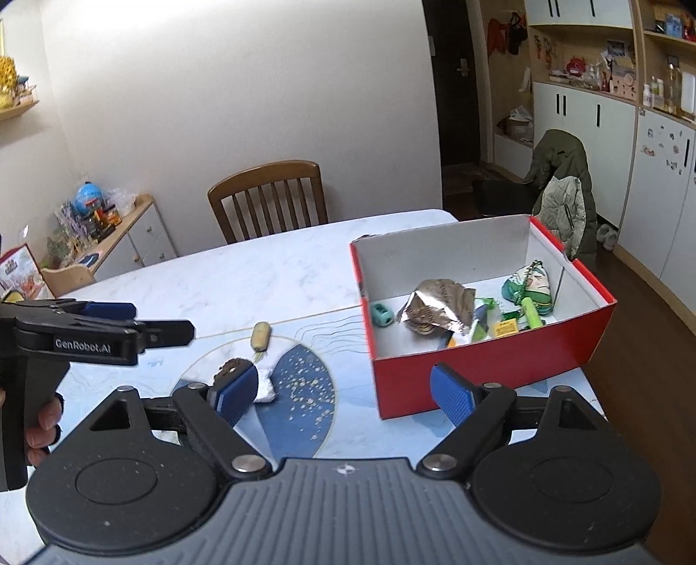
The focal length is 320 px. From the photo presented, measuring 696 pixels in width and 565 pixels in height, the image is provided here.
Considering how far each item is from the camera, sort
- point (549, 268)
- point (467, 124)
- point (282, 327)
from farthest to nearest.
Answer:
point (467, 124) > point (282, 327) > point (549, 268)

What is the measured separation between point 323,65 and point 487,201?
94.0 cm

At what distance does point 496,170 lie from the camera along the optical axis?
2.721m

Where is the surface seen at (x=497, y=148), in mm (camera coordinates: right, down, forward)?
(1431, -1334, 2604)

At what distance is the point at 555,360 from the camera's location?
11.96 inches

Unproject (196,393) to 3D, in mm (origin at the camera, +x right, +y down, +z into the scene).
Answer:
(-43, 30, 83)

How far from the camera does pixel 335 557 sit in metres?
0.034

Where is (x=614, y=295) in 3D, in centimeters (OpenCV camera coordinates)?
(145.8, 2.4, 131.4)

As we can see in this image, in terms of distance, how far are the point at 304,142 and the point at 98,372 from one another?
110.4cm

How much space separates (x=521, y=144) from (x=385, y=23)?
1848 millimetres

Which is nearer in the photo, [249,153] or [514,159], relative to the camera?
[249,153]

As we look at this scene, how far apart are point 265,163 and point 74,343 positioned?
4.124 feet

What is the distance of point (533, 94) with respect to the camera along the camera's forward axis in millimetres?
1869

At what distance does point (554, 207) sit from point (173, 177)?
5.248 feet

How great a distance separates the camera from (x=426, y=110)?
1194mm

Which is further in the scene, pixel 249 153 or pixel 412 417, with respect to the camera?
pixel 249 153

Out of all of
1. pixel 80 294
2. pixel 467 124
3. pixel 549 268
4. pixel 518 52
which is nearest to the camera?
pixel 549 268

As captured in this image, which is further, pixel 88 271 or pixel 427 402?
pixel 88 271

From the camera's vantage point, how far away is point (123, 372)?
1.480ft

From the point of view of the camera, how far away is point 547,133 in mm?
1247

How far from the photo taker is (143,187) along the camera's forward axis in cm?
118.2

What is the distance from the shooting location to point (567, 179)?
1019 millimetres

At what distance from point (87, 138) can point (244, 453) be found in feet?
5.268
